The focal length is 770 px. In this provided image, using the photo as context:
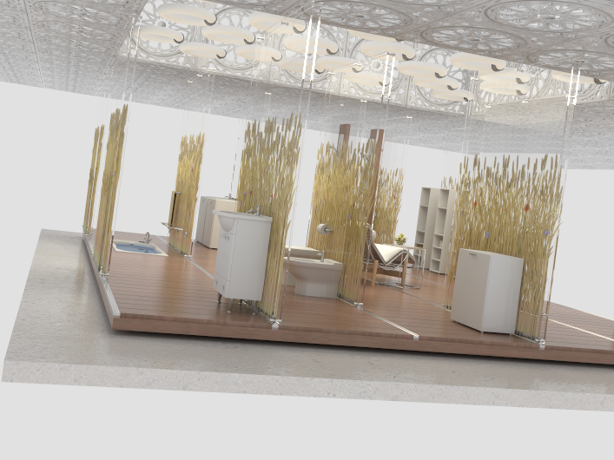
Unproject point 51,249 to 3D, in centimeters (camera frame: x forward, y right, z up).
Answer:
(1080, -359, -27)

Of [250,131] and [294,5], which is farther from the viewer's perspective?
[250,131]

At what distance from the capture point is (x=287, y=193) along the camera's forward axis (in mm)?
6147

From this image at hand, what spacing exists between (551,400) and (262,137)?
10.9ft

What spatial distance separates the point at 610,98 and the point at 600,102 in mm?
204

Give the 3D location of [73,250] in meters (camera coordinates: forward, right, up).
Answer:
(11.05, -3.36, -0.29)

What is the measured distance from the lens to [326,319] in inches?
267

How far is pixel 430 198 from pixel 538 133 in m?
6.64

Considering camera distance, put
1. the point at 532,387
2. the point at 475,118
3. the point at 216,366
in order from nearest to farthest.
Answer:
the point at 216,366, the point at 532,387, the point at 475,118

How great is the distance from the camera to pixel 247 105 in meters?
13.5

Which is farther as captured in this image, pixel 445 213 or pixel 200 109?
pixel 445 213

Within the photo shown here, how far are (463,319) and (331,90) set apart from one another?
3.30 metres

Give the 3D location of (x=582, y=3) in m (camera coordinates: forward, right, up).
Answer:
(5.89, 2.12, 1.74)

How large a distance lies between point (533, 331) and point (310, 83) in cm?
306

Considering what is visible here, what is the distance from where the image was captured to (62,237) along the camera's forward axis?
12766mm

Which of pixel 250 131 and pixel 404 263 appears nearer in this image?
pixel 250 131

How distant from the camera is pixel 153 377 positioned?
4.96 meters

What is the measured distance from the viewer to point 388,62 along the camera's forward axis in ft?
25.7

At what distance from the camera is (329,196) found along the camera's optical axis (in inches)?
350

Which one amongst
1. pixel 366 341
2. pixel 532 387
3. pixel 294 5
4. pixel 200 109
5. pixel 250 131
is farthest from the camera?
pixel 200 109

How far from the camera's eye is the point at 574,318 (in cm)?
942

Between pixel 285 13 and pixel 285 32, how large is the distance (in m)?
0.77

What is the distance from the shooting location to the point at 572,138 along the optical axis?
1485cm
